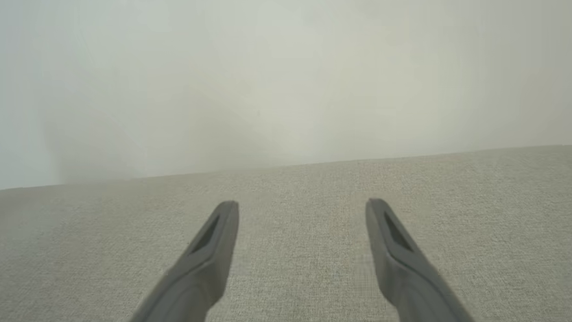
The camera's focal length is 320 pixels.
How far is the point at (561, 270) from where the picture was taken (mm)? around 191 mm
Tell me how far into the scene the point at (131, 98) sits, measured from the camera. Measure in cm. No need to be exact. around 60 cm
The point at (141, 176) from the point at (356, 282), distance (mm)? around 559 mm
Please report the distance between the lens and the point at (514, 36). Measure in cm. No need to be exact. around 46 cm
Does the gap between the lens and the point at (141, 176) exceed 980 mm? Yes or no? no
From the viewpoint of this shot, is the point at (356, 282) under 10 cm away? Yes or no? no
